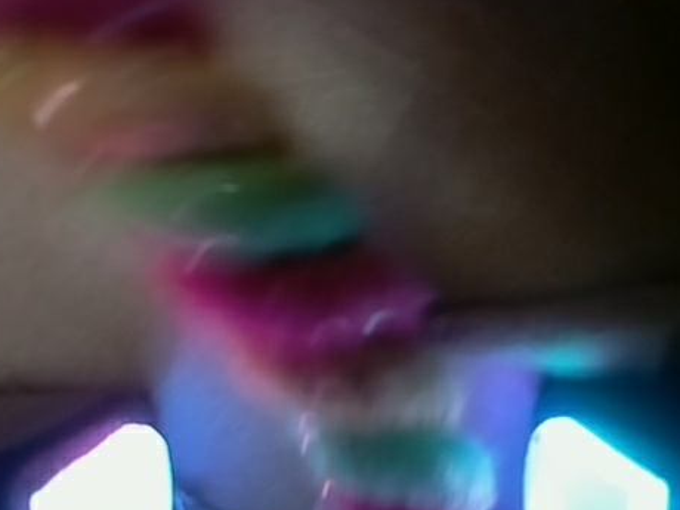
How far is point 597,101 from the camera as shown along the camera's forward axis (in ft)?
0.209

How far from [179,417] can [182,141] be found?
0.041 m

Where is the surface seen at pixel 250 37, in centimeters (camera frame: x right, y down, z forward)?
(-1.2, -2.9, 6.3)

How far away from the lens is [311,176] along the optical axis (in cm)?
6.8

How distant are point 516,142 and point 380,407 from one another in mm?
43

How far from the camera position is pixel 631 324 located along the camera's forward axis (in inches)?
2.72

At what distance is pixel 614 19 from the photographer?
61 millimetres

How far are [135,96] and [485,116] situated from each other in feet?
0.158

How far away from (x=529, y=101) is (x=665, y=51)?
19 millimetres

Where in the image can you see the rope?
(272, 201)

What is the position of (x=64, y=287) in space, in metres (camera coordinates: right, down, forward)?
(-0.040, 0.005, 0.070)

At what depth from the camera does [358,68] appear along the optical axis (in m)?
0.064

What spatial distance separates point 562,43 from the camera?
62 mm

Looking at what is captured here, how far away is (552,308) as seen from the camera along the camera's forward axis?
0.231 ft

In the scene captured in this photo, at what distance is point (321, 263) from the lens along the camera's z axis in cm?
7.1
